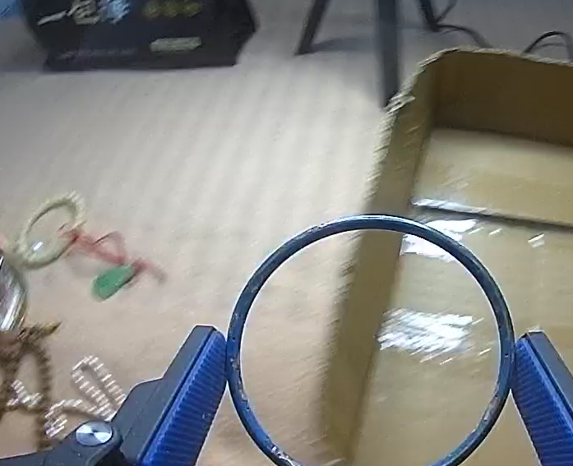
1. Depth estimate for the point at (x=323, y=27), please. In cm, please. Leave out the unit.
45.5
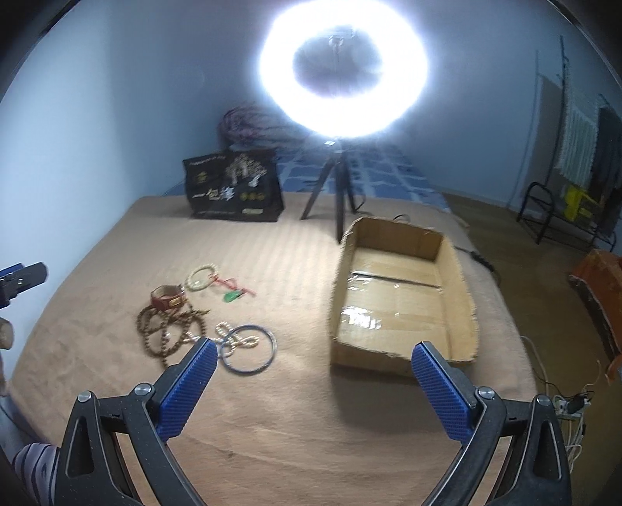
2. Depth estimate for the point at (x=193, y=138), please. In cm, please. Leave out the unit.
86.0
